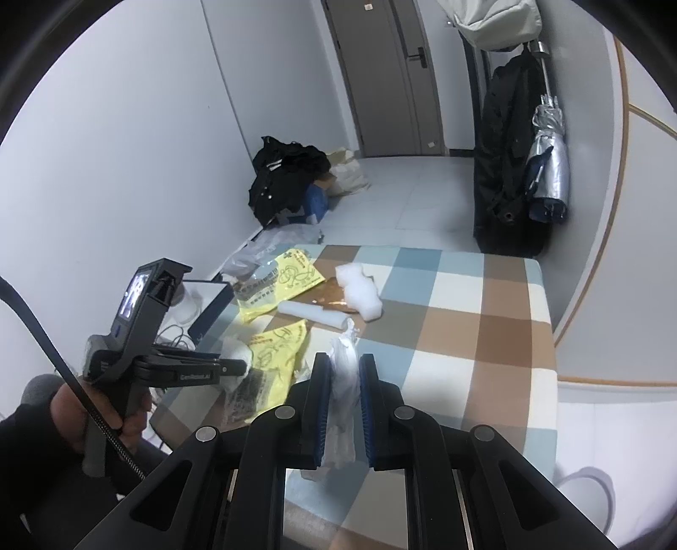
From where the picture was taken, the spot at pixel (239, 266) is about 41.9 inches away.
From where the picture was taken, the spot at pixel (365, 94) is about 74.9 inches away.
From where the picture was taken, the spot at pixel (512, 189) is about 14.8 inches away.
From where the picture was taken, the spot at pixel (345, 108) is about 79.7 inches away.
